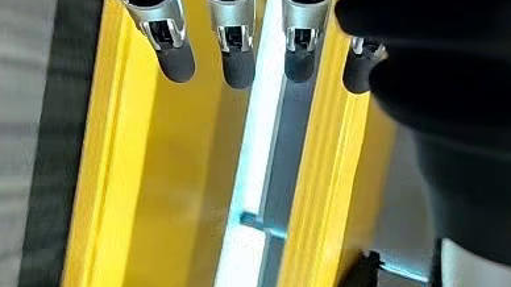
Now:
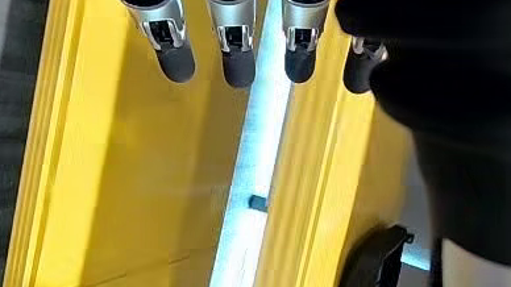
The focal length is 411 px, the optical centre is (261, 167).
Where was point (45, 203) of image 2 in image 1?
[91, 256]
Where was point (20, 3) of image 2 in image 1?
[55, 78]
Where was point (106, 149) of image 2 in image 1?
[135, 204]
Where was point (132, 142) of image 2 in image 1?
[154, 194]
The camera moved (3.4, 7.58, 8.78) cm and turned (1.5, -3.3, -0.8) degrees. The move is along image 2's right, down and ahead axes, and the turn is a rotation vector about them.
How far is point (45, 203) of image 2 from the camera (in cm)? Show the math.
In image 1: (91, 256)
Lens distortion: small
Without the rotation = (91, 256) rotated by (-1.5, 3.3, 0.8) degrees = (116, 263)
Shift in x = 116 − 45 = 71 px
Pixels from centre = 116 − 261 = -145 px
Depth = (focal length × move right − pixels from centre × move ahead) / shift = (411 × 3.4 − (-145) × 8.78) / 71 = (1397.4 − (-1273.1)) / 71 = 2670.5 / 71 = 37.6 cm
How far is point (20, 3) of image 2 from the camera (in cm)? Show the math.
In image 1: (55, 78)
Lens distortion: small
Without the rotation = (55, 78) rotated by (-1.5, 3.3, 0.8) degrees = (86, 89)
Shift in y = 89 − 3 = 86 px
Pixels from centre = 89 − 167 = -78 px
Depth = (focal length × move down − pixels from centre × move ahead) / shift = (411 × 7.58 − (-78) × 8.78) / 86 = (3115.38 − (-684.84)) / 86 = 3800.22 / 86 = 44.2 cm
